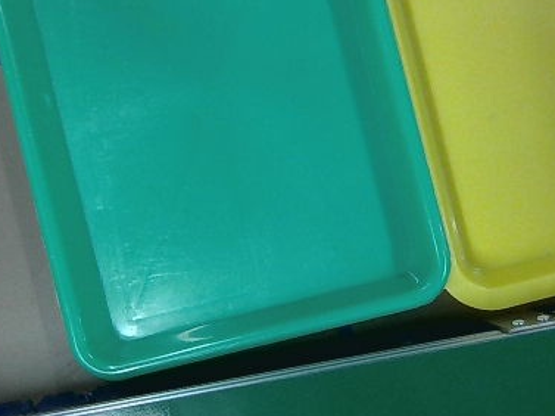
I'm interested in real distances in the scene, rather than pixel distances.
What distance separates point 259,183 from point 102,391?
17.7 centimetres

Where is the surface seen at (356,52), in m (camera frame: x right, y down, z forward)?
(0.053, -0.104, 0.459)

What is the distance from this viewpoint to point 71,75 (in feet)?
1.578

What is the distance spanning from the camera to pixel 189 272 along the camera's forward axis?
468mm

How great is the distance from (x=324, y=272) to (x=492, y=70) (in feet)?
0.583

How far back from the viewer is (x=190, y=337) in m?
0.457

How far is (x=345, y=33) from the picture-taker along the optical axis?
18.19 inches

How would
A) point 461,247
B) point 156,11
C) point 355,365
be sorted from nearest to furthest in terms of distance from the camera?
point 355,365, point 461,247, point 156,11

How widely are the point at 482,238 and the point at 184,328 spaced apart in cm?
21.0

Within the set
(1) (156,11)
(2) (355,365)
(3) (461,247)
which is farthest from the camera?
(1) (156,11)

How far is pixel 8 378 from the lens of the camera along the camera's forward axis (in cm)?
48.0

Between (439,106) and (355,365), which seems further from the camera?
(439,106)

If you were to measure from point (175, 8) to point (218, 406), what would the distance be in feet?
0.866

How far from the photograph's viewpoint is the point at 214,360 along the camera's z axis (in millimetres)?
460

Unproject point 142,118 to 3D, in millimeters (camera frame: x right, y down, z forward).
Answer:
(-91, -60, 475)

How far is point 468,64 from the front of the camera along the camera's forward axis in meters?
0.460

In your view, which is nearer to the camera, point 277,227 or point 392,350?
point 392,350

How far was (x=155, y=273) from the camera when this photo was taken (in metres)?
0.470

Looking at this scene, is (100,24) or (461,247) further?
(100,24)

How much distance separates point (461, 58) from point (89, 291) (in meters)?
0.294

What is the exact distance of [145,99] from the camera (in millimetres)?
476

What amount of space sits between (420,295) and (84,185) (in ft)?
0.775

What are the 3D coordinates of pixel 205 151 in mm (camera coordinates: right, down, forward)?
(-48, -38, 470)
